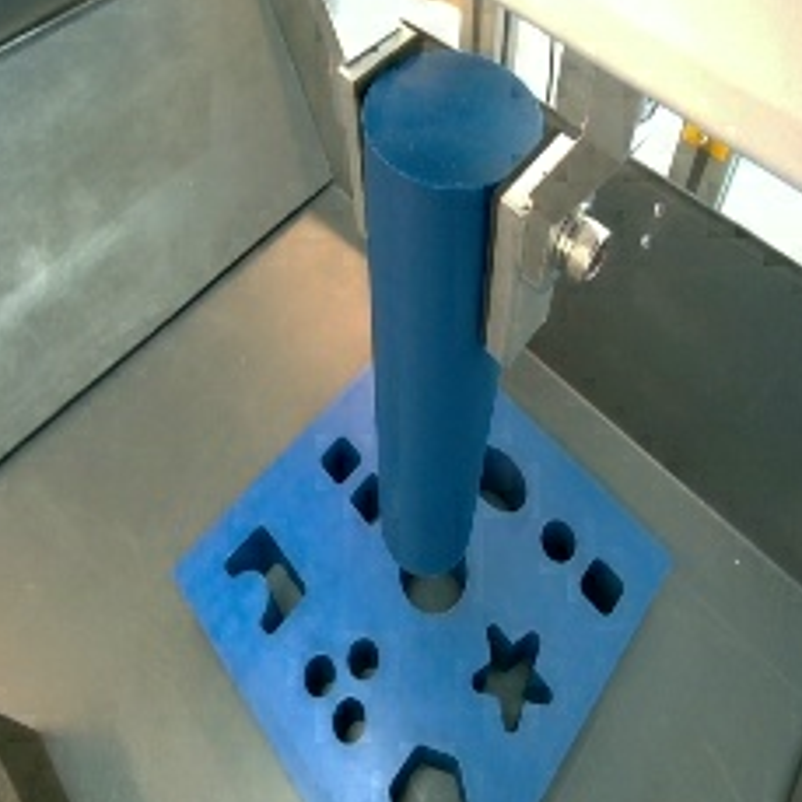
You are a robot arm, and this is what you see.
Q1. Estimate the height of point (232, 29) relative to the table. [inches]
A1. Roughly 4.1 inches

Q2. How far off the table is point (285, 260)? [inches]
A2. Roughly 0.0 inches

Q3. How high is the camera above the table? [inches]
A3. Roughly 14.9 inches

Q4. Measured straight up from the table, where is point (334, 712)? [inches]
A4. Roughly 1.9 inches

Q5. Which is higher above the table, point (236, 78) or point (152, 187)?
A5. Point (236, 78)

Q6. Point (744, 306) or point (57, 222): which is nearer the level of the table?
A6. Point (57, 222)

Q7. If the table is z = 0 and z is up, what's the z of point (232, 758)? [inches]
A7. Roughly 0.0 inches

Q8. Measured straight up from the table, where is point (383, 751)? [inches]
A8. Roughly 1.9 inches

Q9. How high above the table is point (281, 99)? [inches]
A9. Roughly 2.3 inches

